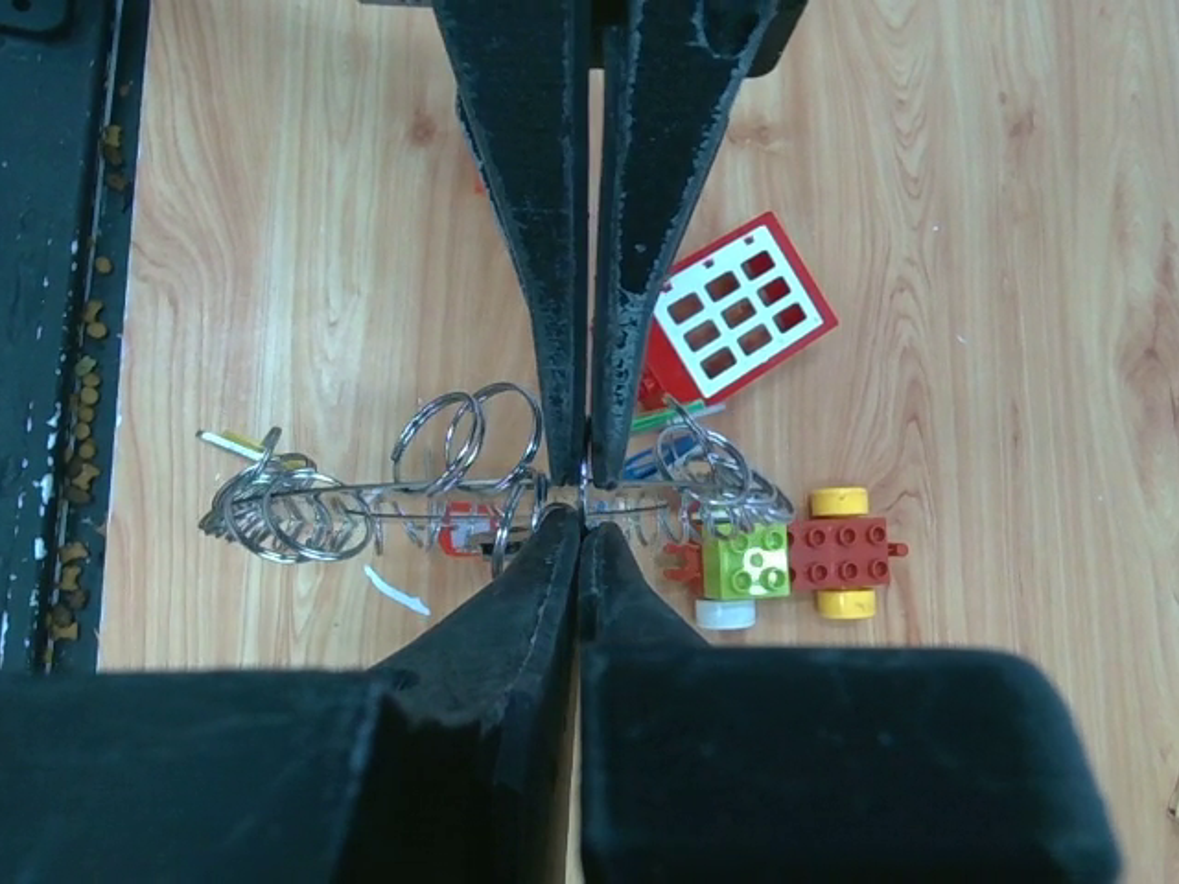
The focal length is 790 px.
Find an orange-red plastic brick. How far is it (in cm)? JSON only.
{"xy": [842, 551], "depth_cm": 36.6}
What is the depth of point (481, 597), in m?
0.10
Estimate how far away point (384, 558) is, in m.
0.34
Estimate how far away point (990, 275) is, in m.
0.45
